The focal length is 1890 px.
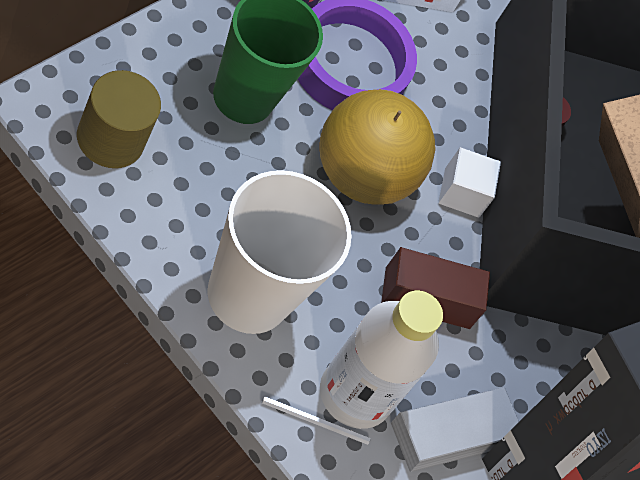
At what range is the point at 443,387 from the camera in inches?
52.95

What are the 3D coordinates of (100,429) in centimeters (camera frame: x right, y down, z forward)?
(-25.0, 21.6, 215.4)

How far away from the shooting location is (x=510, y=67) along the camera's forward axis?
4.759ft

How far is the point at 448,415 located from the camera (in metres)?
1.31

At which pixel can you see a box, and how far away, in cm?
[454, 428], 130.7 cm

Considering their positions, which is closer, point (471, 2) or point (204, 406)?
point (471, 2)

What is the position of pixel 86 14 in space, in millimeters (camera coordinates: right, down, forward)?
(-259, -251, 2101)

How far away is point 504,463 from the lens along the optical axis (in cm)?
130.0

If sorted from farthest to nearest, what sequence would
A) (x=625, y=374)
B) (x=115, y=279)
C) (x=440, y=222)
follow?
(x=440, y=222) > (x=115, y=279) > (x=625, y=374)

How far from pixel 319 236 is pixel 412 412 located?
0.452ft

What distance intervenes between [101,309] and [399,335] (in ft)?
3.46

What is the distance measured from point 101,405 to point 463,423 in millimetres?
928

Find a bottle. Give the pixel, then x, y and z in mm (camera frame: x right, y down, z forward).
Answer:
(382,360), at (41, 78, 1229)

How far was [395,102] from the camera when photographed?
1356mm

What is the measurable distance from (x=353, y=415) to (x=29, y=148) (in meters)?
0.30

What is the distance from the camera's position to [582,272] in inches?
52.52

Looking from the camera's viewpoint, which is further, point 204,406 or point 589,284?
point 204,406

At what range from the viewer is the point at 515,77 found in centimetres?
143.2

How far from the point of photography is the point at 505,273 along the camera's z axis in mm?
1346
